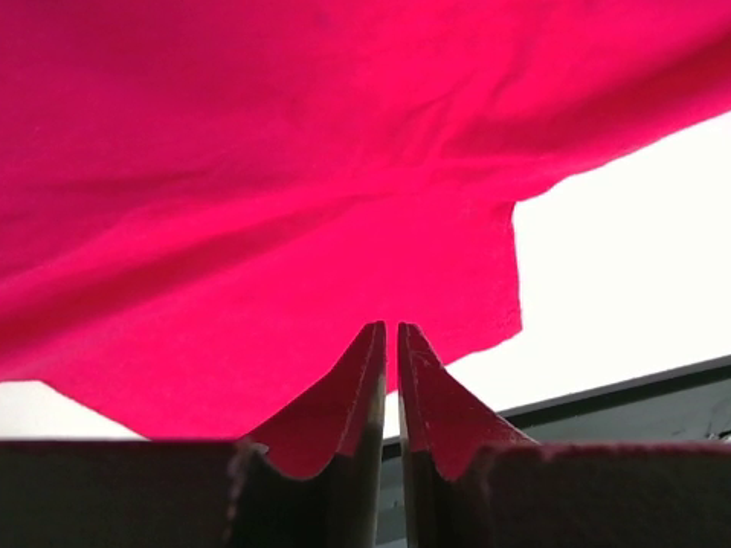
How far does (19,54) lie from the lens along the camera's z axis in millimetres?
155

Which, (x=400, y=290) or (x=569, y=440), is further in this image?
(x=569, y=440)

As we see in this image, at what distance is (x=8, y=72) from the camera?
0.517 feet

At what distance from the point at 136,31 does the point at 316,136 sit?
0.059m

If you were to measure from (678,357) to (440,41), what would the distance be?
28.7cm

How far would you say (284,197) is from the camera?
20.6cm

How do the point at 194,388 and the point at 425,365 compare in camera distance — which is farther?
the point at 194,388

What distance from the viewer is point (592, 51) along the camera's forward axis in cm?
19.0

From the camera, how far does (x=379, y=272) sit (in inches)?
9.63

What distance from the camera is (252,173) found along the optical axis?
19.6cm

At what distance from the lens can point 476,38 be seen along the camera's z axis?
0.583 ft

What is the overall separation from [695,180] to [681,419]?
25.1cm

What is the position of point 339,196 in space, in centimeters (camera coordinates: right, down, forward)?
(-0.9, -2.7, 21.1)

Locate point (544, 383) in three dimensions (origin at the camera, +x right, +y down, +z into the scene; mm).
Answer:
(106, 65, 351)

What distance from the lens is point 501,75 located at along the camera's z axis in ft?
0.620

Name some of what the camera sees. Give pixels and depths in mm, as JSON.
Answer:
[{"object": "cloth", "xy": [362, 119], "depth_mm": 191}]

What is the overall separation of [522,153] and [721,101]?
8.0 cm

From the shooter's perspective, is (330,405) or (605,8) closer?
(330,405)
